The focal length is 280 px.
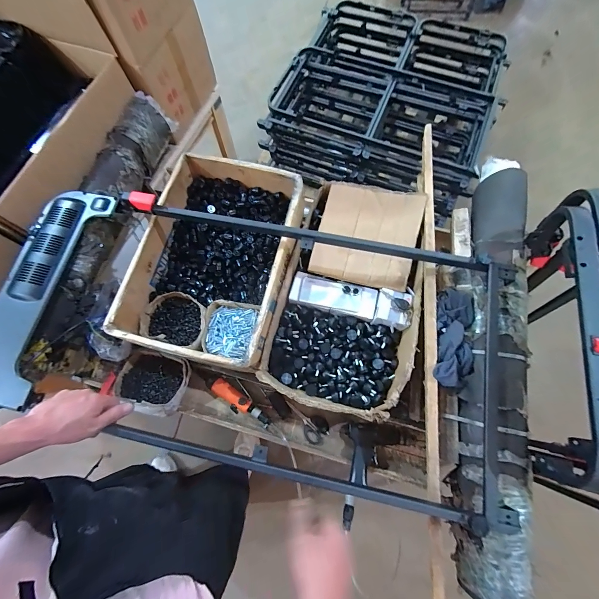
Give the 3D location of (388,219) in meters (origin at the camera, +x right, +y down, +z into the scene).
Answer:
(0.235, -0.211, 0.752)

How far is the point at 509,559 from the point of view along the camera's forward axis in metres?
0.483

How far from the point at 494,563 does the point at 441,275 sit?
0.551 m

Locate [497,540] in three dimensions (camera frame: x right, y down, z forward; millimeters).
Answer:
(348, 422, 499)

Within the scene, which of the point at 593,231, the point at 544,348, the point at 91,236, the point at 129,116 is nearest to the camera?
the point at 593,231

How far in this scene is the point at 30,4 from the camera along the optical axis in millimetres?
733

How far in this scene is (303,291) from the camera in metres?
0.758

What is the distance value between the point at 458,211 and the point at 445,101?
1.014 meters

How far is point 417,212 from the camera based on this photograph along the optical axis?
728mm

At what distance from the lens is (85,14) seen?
27.68 inches

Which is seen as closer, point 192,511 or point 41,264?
point 192,511

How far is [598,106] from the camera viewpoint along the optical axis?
1.680 metres

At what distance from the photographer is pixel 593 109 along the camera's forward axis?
1695 millimetres

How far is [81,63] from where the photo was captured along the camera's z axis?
0.829 m

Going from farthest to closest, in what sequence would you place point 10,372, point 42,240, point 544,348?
1. point 544,348
2. point 42,240
3. point 10,372

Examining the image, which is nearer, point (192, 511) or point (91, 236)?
point (192, 511)

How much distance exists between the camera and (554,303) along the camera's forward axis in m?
0.826

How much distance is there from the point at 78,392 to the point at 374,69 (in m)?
1.915

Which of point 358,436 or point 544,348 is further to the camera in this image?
point 544,348

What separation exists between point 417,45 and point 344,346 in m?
1.836

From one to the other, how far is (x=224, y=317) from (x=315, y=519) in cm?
48.6

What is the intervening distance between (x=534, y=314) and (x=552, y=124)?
1.668m

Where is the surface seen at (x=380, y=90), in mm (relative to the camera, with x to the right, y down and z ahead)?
(429, -1104, 1503)
